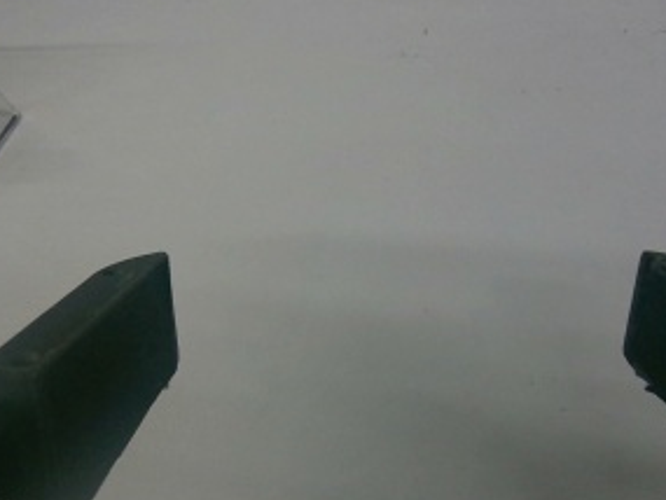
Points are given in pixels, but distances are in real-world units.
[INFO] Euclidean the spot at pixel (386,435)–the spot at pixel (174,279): 0.084 metres
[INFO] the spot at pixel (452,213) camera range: 0.160 metres
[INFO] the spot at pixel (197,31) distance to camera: 0.240 metres
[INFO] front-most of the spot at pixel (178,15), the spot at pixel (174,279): the spot at pixel (174,279)
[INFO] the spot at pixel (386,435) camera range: 0.128 metres
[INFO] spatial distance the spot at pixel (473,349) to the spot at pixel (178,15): 0.216 metres
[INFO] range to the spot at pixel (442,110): 0.184 metres
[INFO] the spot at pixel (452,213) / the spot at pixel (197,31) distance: 0.158 metres
